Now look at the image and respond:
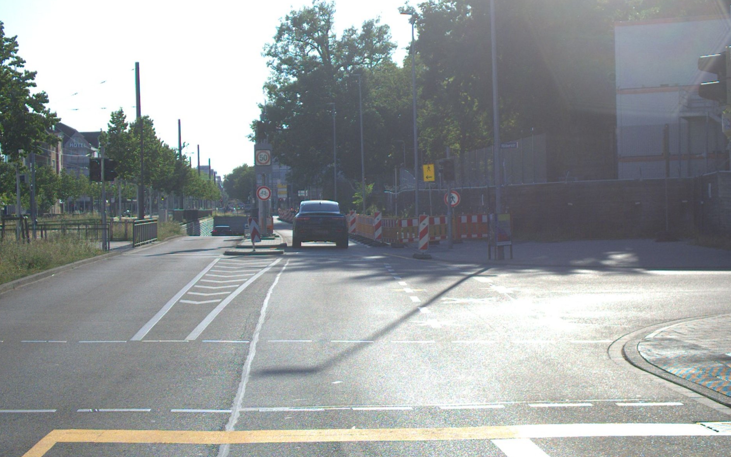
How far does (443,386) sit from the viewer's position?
1166 centimetres

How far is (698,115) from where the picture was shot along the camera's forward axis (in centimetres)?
5191

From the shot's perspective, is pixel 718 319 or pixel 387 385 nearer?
pixel 387 385

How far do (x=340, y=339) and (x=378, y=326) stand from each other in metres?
1.60

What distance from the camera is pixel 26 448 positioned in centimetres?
856

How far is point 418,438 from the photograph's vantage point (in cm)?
904

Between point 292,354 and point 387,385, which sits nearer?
point 387,385

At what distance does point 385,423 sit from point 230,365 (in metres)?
3.67

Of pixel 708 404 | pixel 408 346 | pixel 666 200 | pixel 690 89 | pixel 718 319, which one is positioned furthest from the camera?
pixel 690 89

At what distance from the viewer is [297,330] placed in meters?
16.5

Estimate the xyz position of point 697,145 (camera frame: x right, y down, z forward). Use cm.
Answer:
(1358, -337, 5440)

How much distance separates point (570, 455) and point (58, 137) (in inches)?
1294

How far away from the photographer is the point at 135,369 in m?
12.5

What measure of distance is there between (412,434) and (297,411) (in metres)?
1.15

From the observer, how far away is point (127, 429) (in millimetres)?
9286

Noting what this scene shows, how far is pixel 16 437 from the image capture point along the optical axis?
8927 millimetres

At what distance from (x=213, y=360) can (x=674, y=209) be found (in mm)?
36379

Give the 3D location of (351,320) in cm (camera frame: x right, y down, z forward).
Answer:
(-19, 123, 1787)

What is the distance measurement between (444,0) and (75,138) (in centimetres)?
3922

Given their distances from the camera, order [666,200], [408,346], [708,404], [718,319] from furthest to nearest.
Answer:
[666,200], [718,319], [408,346], [708,404]

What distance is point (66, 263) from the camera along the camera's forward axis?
31.5 m

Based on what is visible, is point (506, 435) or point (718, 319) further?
point (718, 319)

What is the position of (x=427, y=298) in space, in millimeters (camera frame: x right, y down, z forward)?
(1007, 1128, 21453)
